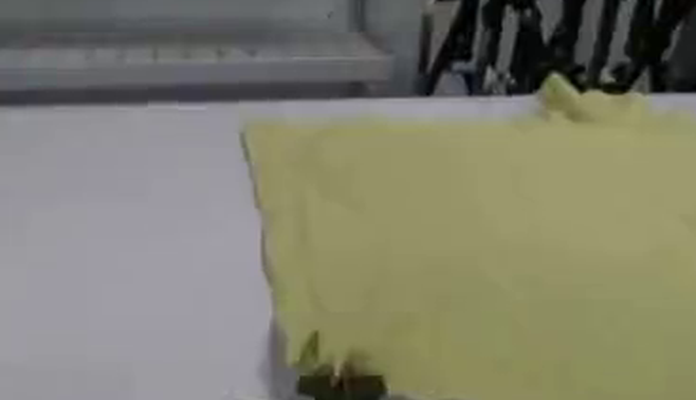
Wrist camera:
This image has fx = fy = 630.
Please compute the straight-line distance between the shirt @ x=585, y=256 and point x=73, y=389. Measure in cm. 29.2
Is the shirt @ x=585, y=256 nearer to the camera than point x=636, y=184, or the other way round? shirt @ x=585, y=256
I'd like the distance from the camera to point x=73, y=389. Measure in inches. 10.2
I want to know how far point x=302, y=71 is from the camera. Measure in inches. 42.0
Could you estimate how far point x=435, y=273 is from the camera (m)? 0.355
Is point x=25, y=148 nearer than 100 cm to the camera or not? Yes.
